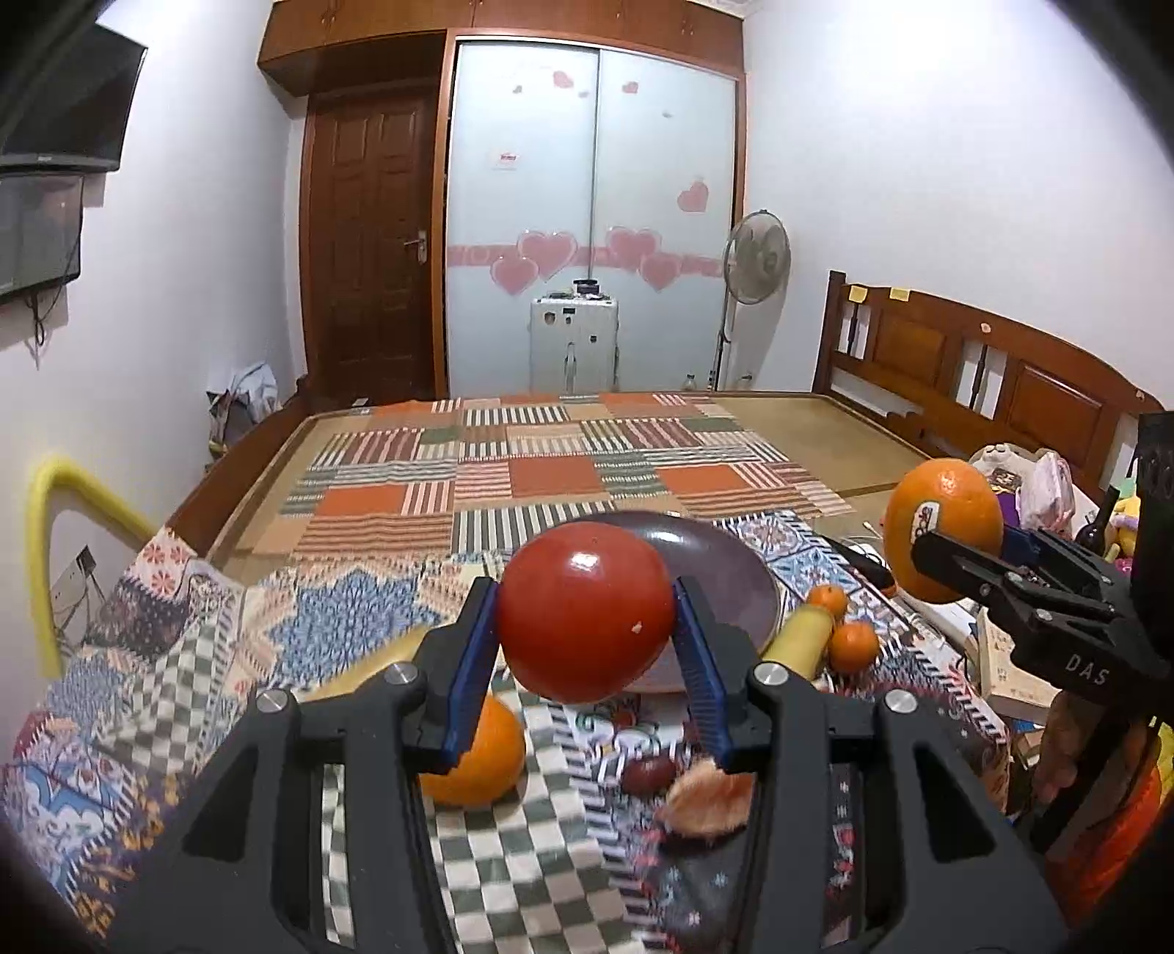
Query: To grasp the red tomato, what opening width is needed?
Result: 4.4 cm
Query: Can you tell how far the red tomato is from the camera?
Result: 9.8 cm
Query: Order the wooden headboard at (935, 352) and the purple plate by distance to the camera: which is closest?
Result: the purple plate
